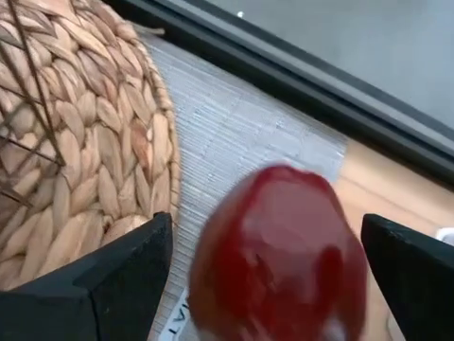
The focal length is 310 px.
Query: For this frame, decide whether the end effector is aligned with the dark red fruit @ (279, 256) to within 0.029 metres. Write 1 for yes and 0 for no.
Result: 1
